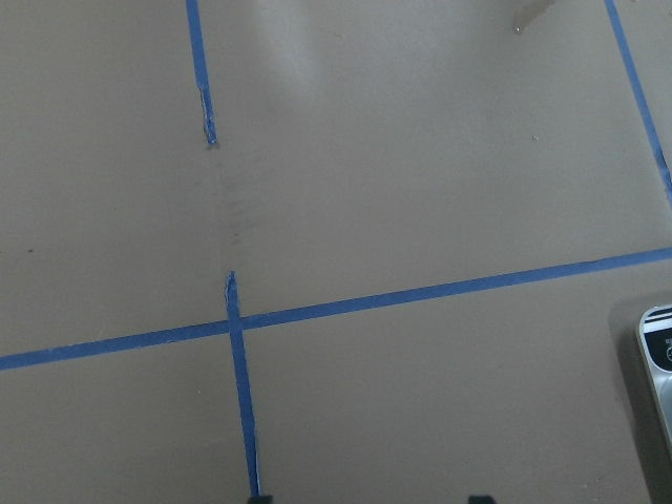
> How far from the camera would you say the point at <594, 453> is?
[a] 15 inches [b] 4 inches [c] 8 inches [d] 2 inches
[a]
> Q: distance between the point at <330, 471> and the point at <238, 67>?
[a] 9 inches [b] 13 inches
[b]
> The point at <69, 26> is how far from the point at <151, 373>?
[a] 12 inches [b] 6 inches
[a]
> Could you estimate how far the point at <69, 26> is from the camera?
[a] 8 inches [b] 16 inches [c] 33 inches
[b]
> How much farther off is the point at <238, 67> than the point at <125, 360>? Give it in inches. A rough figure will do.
2 inches.
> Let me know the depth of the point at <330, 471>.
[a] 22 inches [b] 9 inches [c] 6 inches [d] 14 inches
[d]
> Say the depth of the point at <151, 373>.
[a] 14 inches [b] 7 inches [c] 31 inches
[a]
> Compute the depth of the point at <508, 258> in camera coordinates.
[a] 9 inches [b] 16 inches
[b]
